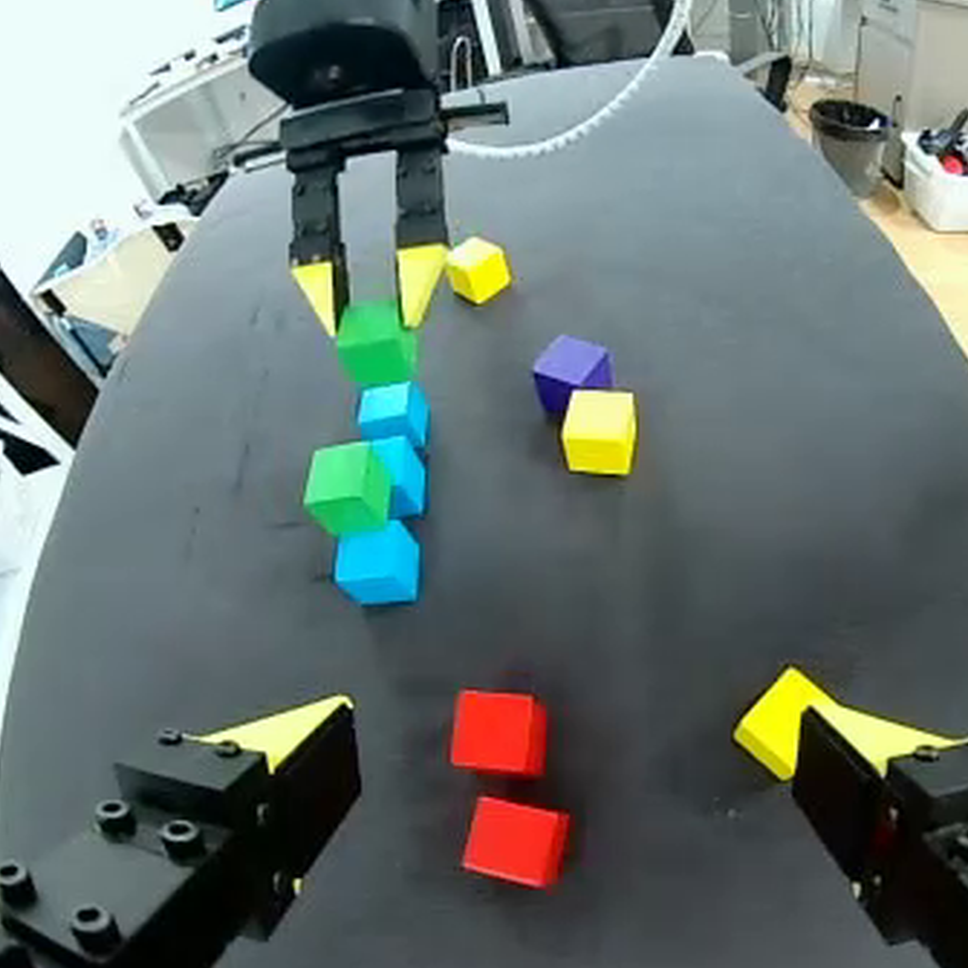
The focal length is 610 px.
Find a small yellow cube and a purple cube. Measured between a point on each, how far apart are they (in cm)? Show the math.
Small yellow cube: pixel (599, 417), depth: about 29.2 cm
Purple cube: pixel (576, 365), depth: about 31.2 cm
Difference in the image plane: about 3.2 cm
Depth difference = 31.2 - 29.2 = 2.0 cm
Straight-line distance = sqrt(difference in the image plane^2 + depth difference^2) = sqrt(3.2^2 + 2.0^2) = 3.8 cm
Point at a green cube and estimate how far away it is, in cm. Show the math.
Location: (351, 486)
Edge pixels: (348, 446), (348, 533)
Apparent size = 533 - 446 = 87 px
Real size: about 3.9 cm
Depth = focal length * real size / apparent size = 610 * 3.9 / 87 = 27.3 cm
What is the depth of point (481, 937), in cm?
19.6
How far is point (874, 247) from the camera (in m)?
0.385
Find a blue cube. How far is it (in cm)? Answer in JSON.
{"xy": [377, 562], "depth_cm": 26.6}
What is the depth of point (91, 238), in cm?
163.7
